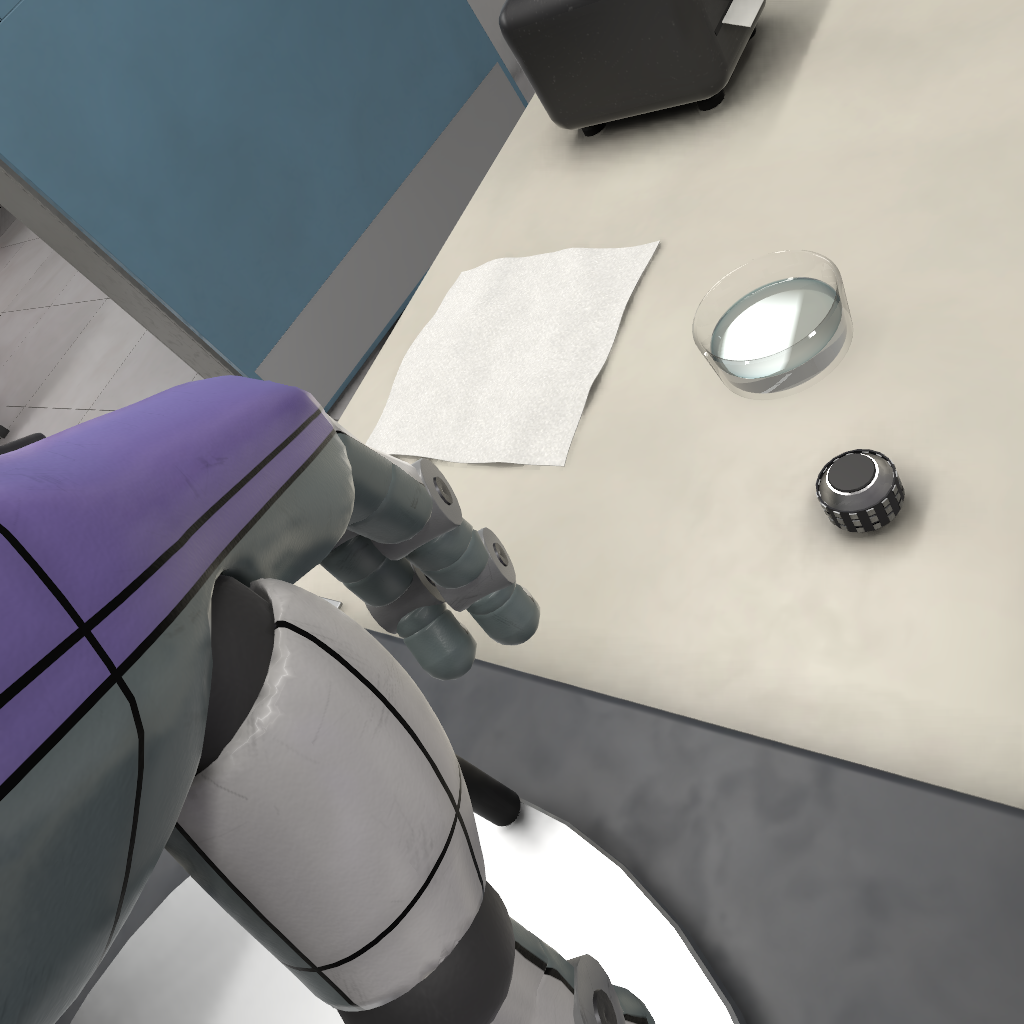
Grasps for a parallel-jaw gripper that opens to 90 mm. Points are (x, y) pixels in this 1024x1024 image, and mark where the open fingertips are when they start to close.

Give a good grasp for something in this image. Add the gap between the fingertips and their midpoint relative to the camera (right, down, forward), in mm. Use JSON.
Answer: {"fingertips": [[804, 522], [923, 474]], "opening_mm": 59, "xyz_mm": [171, -6, 437]}

